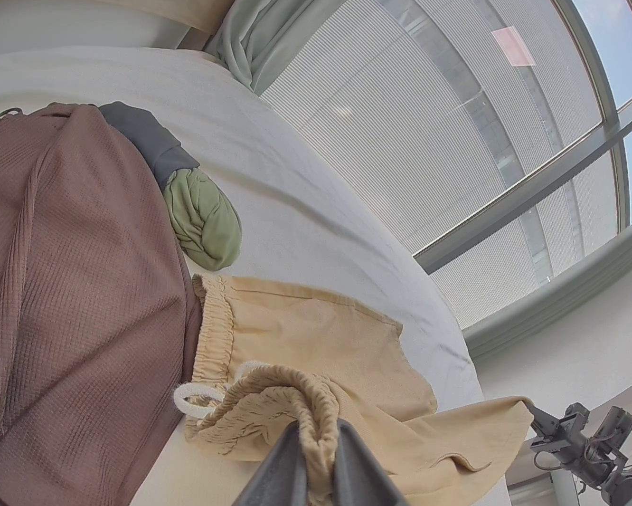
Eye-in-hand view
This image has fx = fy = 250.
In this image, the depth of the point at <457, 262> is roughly 142 cm.
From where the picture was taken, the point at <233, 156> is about 46 cm away.
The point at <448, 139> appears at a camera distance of 115 cm.
